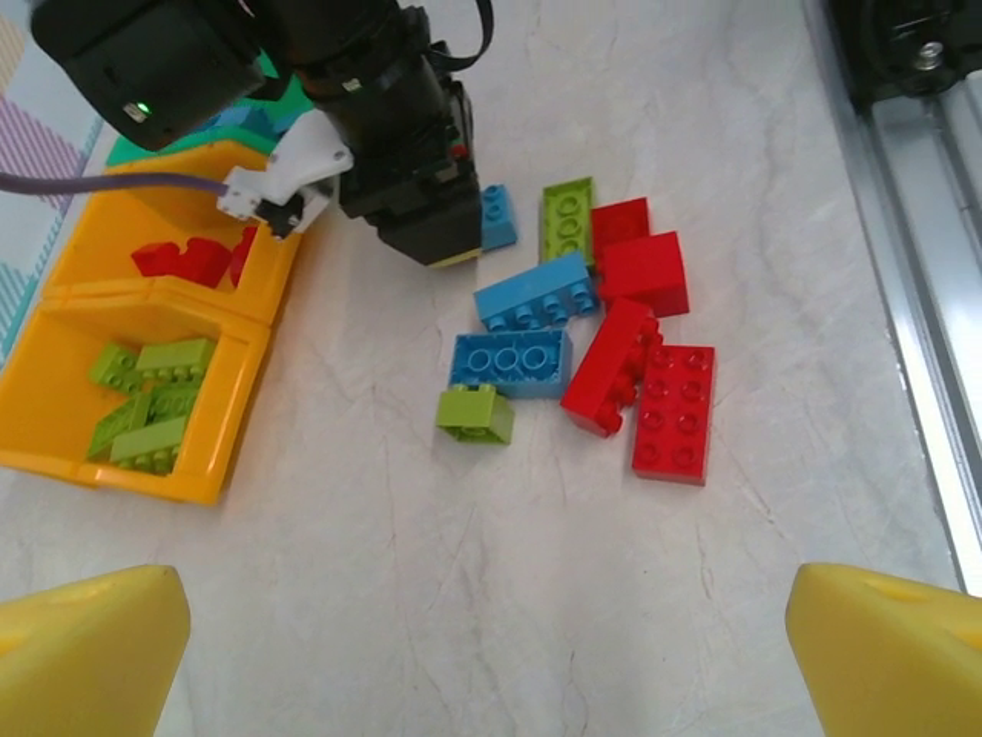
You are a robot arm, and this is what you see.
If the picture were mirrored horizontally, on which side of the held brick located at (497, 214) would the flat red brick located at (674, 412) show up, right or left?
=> left
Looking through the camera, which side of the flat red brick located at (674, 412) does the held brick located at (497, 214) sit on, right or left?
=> left
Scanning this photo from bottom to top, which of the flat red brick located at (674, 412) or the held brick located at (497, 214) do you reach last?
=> the held brick
